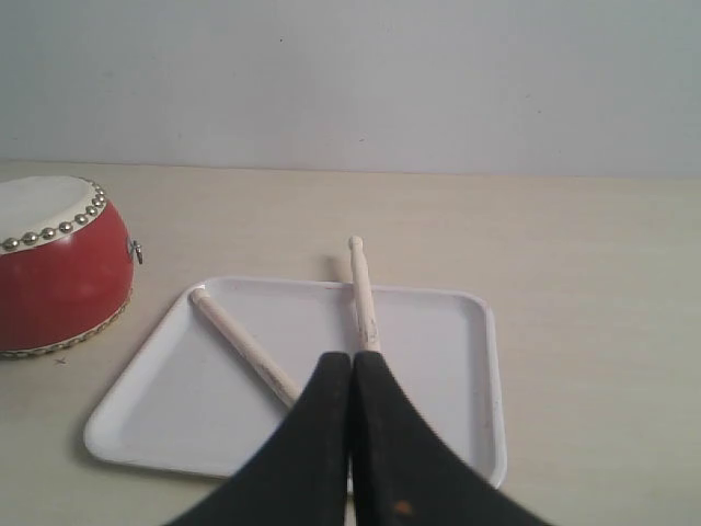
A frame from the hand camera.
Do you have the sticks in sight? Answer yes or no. Yes
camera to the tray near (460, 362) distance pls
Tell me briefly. Depth: 38.8 cm.
